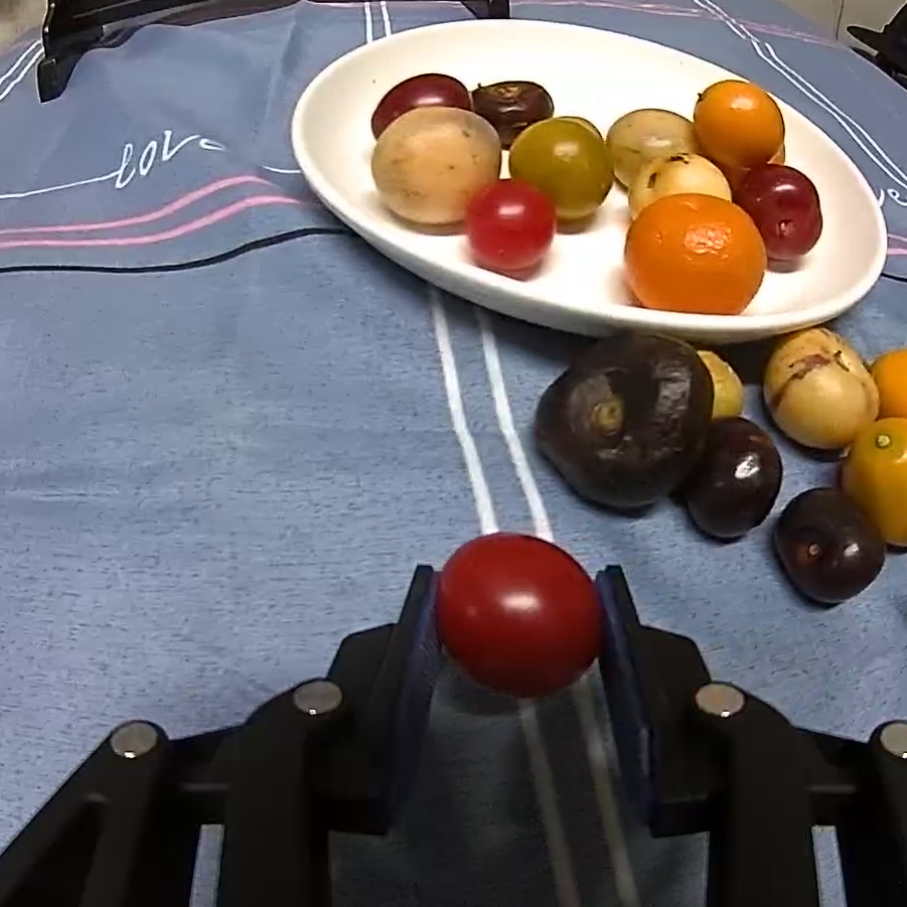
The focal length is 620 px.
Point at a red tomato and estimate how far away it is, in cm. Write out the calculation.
Location: (517, 610)
Edge pixels: (463, 668), (572, 559)
Apparent span = √((572 - 463)² + (668 - 559)²) = 154 px
Physical span ≈ 2.7 cm
Distance from the camera = focal length · physical span / apparent span = 620 · 2.7 / 154 = 10.9 cm
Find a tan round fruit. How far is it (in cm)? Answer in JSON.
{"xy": [686, 173], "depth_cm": 20.1}
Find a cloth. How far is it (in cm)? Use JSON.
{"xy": [14, 514], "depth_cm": 13.2}
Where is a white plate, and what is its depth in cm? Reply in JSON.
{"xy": [596, 73], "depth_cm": 30.9}
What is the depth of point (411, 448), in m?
0.166
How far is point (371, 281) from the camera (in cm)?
19.1
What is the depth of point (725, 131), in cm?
21.3
